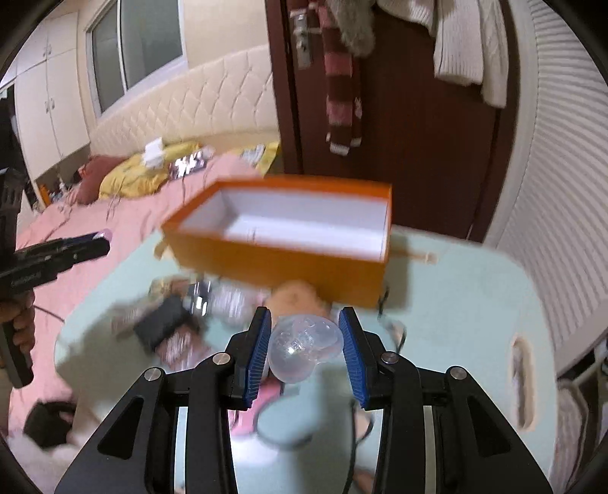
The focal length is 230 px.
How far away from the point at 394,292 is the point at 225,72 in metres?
0.916

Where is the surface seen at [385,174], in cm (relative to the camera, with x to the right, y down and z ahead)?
(27.7, -26.8, 71.5)

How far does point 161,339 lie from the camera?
6.44 inches

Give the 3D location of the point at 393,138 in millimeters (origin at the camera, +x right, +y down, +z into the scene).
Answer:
(282, -362, 625)

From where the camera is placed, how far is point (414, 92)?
500mm

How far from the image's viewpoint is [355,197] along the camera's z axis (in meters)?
0.263

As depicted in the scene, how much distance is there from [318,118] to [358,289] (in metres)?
0.685

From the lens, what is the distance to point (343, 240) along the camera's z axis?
279 mm

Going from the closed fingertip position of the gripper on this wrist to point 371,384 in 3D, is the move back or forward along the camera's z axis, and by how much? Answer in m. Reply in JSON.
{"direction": "back", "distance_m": 0.063}

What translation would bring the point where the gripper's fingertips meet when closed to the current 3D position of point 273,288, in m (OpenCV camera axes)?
(-0.029, -0.003, 0.095)

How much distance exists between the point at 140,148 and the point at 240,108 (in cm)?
79.0

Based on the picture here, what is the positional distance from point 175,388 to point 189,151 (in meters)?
1.015

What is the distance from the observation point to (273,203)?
0.307 metres

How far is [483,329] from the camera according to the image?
0.542 ft

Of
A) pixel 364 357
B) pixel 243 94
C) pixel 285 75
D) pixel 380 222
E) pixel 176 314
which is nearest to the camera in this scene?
pixel 364 357

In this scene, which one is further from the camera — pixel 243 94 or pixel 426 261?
pixel 243 94

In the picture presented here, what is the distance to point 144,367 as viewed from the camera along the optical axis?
0.538ft

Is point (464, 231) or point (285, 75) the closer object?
point (285, 75)

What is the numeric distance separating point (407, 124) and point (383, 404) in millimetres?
739

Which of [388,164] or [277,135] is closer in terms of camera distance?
[388,164]

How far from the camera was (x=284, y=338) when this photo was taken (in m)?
0.112

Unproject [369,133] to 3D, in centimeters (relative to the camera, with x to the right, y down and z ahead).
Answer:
(21.0, -38.2, 64.8)

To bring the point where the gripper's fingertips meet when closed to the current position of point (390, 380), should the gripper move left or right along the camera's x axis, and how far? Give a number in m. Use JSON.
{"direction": "right", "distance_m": 0.029}

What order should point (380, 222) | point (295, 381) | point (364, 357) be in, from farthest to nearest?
point (380, 222), point (295, 381), point (364, 357)

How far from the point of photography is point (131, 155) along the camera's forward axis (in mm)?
1099

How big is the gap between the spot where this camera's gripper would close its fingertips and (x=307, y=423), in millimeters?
80

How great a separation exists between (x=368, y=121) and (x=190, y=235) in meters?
0.649
